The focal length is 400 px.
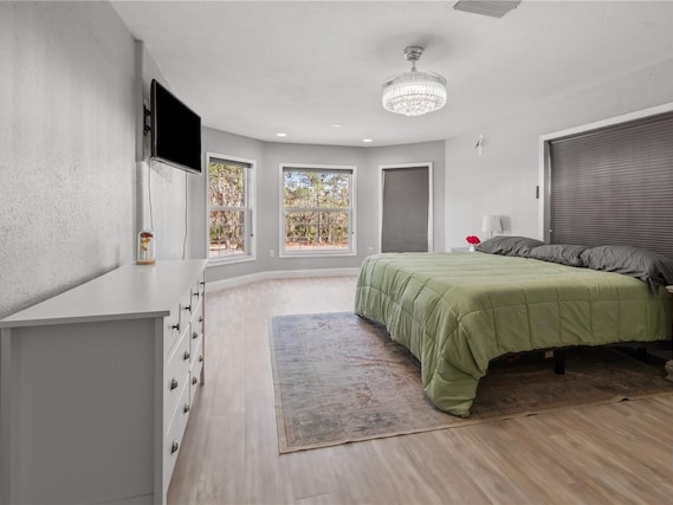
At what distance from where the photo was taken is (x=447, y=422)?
2.05 metres

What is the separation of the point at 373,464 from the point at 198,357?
3.84 ft

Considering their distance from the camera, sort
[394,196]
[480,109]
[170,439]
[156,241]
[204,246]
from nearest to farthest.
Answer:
[170,439]
[156,241]
[480,109]
[204,246]
[394,196]

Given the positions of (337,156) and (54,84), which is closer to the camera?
(54,84)

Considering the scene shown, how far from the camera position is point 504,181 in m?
5.08

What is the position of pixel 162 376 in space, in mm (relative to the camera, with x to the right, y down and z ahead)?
(-553, 396, 1287)

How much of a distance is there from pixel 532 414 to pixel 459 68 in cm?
276

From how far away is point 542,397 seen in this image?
232 centimetres

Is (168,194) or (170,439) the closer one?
(170,439)

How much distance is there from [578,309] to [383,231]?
15.5 feet

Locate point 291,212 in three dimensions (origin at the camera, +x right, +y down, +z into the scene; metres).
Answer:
(-0.77, -0.70, 6.95)

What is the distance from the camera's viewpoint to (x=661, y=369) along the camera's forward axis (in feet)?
8.91

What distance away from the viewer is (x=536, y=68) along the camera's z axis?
3358 millimetres

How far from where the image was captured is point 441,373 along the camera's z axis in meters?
2.19

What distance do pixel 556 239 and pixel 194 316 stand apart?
12.7ft

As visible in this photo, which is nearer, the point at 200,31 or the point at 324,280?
the point at 200,31

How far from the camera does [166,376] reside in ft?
4.42

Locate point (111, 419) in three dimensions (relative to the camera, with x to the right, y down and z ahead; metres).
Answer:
(-0.70, 0.52, 1.27)

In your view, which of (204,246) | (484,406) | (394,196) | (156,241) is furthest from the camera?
(394,196)

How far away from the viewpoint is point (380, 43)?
2913 mm

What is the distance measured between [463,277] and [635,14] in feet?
6.53

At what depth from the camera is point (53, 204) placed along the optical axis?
5.55 feet

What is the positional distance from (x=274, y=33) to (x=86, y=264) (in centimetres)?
194
